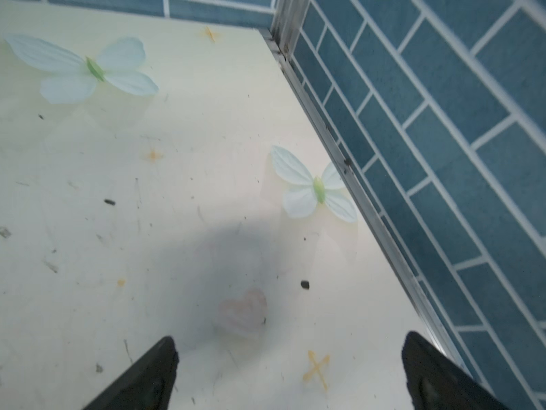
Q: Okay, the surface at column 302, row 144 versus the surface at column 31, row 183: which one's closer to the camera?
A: surface at column 31, row 183
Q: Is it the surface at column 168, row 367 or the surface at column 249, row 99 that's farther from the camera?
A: surface at column 249, row 99
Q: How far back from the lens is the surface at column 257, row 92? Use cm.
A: 29.3
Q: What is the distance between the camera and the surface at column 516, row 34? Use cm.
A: 17.7
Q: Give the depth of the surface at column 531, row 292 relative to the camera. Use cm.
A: 18.9
